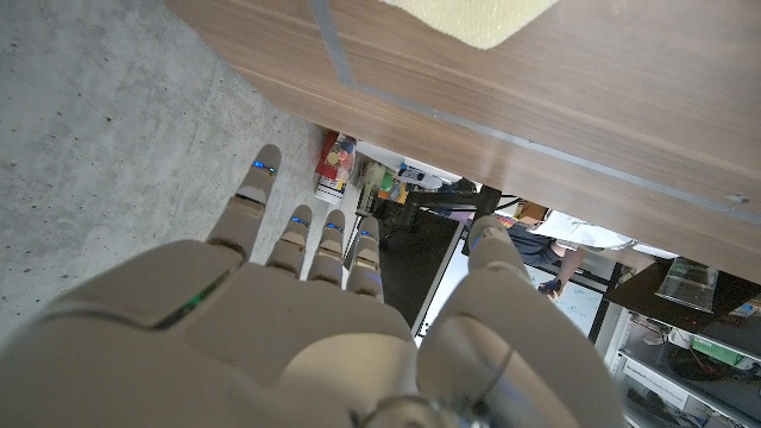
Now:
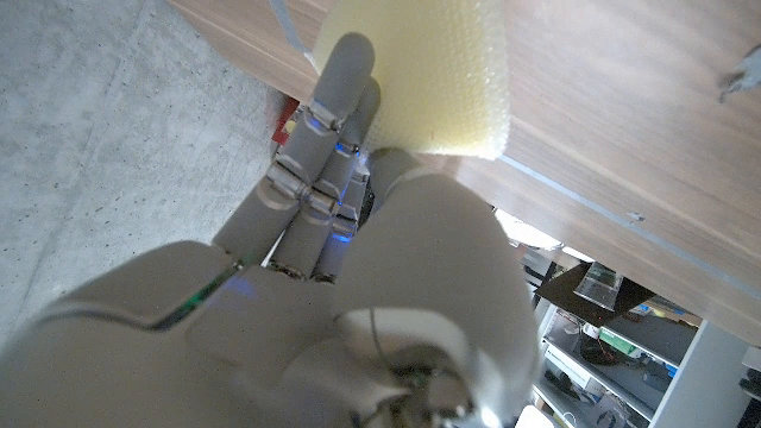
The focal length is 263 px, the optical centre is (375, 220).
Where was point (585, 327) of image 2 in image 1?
[671, 336]
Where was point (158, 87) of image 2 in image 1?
[226, 140]
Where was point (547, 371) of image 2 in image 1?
[629, 390]
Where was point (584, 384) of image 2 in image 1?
[681, 405]
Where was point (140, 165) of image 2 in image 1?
[213, 210]
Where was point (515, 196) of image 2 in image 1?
[572, 193]
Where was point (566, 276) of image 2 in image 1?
[640, 277]
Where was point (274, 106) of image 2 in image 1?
[315, 142]
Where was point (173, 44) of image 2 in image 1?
[235, 102]
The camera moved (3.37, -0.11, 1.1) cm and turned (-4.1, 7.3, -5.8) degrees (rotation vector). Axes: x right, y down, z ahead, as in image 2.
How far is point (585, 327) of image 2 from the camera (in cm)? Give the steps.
Match in image 1: (671, 336)
Lens distortion: small, but non-square pixels can throw off triangulation
Depth by eye ≈ 202.2 cm
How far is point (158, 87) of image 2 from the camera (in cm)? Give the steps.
Match in image 1: (226, 140)
Lens distortion: small, but non-square pixels can throw off triangulation
Depth by eye ≈ 43.6 cm
